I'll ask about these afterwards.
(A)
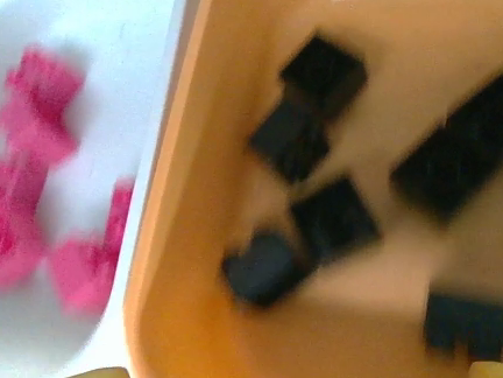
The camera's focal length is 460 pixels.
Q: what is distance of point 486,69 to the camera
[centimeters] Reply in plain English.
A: 21.2 centimetres, roughly.
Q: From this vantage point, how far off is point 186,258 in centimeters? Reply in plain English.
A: Estimated at 18.8 centimetres.
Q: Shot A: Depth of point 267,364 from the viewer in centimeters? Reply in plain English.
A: About 19.6 centimetres from the camera.
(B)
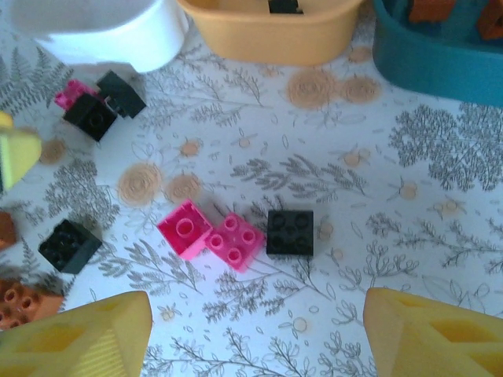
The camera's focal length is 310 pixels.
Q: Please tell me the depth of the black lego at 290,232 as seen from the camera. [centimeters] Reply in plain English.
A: Somewhere near 21.0 centimetres.
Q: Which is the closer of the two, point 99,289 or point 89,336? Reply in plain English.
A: Point 89,336 is nearer.
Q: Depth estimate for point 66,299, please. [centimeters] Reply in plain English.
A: The camera is 24.0 centimetres from point 66,299.
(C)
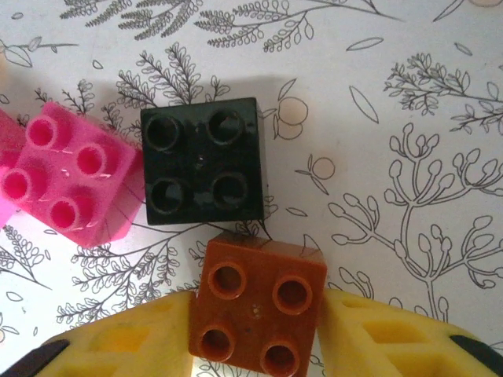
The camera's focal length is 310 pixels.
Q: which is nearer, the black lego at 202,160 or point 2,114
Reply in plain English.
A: Looks like the black lego at 202,160.
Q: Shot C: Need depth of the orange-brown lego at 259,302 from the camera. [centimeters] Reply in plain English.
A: Looks like 7.7 centimetres.
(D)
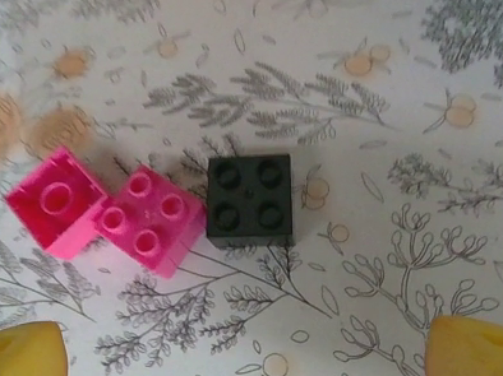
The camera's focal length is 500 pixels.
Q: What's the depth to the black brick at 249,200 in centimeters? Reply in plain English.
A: It's roughly 18.6 centimetres from the lens.
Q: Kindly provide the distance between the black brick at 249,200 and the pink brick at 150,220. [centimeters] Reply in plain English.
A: Best guess: 3.8 centimetres.
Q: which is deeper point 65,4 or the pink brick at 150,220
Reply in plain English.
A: Point 65,4 is further away.
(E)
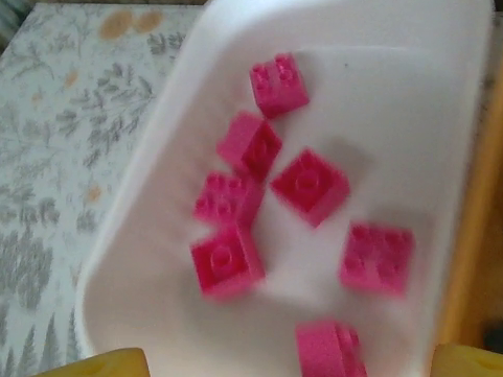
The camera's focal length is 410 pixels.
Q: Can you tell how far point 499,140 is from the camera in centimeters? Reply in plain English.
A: I'd say 15.0 centimetres.
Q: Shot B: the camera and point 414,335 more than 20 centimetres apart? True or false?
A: false
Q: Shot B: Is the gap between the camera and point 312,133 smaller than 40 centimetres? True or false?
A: true
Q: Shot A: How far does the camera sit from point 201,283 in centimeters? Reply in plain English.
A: Looks like 19.8 centimetres.
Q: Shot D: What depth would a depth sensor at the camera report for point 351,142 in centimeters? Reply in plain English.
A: Roughly 20.8 centimetres.
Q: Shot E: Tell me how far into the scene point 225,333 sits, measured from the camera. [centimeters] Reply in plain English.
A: About 22.8 centimetres.
